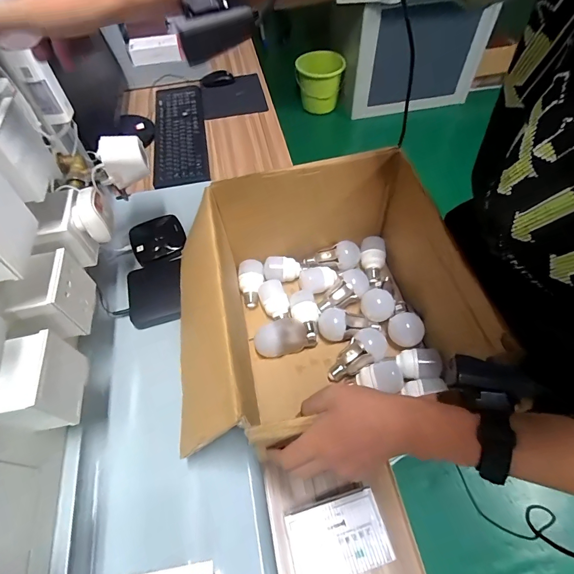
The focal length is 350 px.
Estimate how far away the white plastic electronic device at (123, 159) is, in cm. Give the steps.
Edge pixels: (122, 135), (121, 189)
Physical size ~ 9.3 cm
Size in pixels = sqrt((122 - 121)**2 + (189 - 135)**2) = 54 px
Depth = focal length * physical size / size in pixels = 350 * 9.3 / 54 = 60.3 cm
